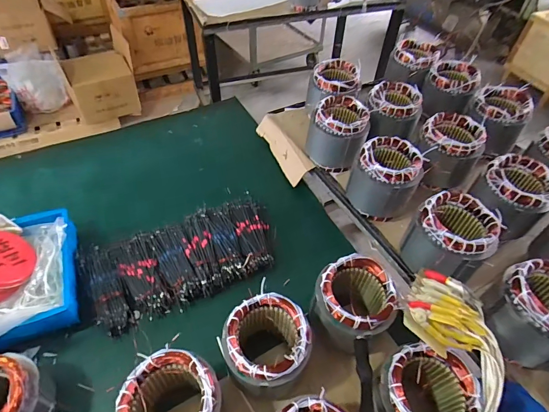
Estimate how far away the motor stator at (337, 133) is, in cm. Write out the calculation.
Opposite edges: (337, 94), (337, 172)
Real size ≈ 21.1 cm
Size in pixels = 172 - 94 = 78 px
Focal length ≈ 350 px
Depth = focal length · real size / size in pixels = 350 · 21.1 / 78 = 94.7 cm
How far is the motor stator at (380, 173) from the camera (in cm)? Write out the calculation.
Opposite edges: (405, 139), (366, 216)
Real size ≈ 20.5 cm
Size in pixels = √((405 - 366)² + (216 - 139)²) = 86 px
Depth = focal length · real size / size in pixels = 350 · 20.5 / 86 = 83.4 cm
